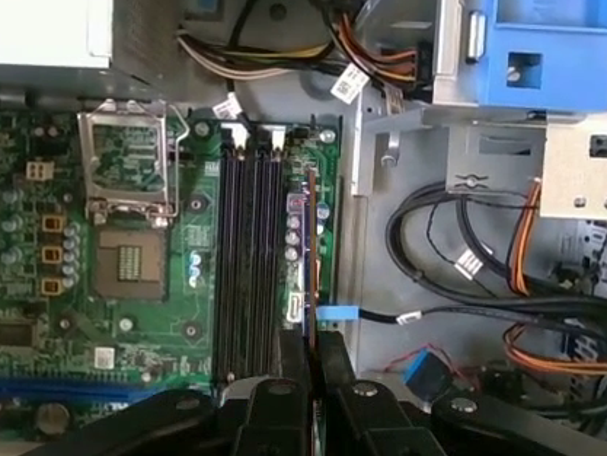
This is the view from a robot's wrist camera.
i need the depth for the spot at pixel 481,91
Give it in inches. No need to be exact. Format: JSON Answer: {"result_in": 7}
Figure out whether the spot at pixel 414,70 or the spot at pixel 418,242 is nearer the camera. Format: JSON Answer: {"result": "spot at pixel 414,70"}
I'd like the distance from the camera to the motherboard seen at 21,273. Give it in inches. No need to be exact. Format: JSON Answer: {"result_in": 13}
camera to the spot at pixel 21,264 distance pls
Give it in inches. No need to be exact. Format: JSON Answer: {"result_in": 13}
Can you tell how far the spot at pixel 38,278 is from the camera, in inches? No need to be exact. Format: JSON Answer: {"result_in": 13}
